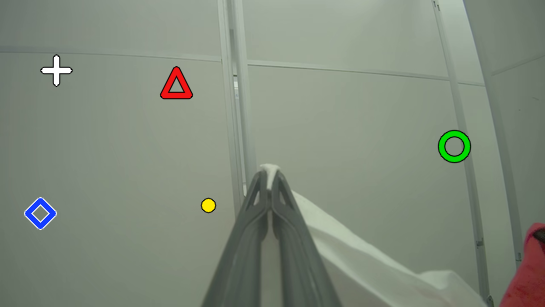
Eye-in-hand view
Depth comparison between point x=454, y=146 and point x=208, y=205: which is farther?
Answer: The more distant is point x=454, y=146.
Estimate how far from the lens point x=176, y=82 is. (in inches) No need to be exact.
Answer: I'd estimate 23 in.
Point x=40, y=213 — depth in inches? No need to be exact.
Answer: 18 in, roughly.
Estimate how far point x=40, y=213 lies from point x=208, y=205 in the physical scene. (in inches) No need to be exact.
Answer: About 15 in, straight-line.
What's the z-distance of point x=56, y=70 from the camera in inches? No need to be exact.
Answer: Depth: 20 in.
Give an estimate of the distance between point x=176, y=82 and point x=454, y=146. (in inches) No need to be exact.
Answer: Approximately 45 in.
